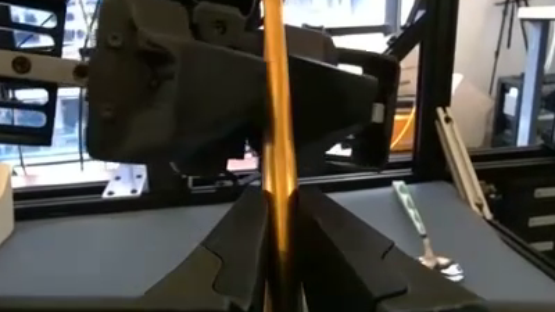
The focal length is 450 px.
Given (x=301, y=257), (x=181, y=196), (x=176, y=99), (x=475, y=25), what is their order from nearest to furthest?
(x=301, y=257) < (x=176, y=99) < (x=181, y=196) < (x=475, y=25)

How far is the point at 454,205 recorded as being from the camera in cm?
56.7

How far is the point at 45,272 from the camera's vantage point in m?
0.435

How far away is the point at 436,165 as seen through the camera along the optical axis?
2.064 feet

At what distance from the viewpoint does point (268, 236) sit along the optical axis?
91 mm

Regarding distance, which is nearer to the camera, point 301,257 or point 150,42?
point 301,257

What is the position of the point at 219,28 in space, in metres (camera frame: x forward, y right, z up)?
(0.188, -0.025, 0.055)

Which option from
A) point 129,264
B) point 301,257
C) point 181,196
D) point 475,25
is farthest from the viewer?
point 475,25

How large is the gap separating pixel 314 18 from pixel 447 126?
9.080 feet

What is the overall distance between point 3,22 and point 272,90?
0.113 m

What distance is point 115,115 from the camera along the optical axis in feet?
0.486

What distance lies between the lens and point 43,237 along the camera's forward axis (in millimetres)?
500

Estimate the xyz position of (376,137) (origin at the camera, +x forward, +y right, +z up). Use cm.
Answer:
(22.0, 4.7, 0.9)

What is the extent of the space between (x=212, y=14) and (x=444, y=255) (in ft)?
1.230

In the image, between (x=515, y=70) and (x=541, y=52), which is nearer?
(x=541, y=52)

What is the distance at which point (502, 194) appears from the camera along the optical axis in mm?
663

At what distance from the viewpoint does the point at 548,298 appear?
1.341 feet

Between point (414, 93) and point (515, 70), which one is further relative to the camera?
point (515, 70)

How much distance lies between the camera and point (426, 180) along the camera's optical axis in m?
0.635

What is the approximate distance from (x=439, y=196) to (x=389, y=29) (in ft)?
9.774

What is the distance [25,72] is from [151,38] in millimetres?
51

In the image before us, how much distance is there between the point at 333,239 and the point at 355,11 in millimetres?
3399

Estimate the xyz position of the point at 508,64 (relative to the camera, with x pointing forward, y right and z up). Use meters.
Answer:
(3.423, 1.694, 0.681)
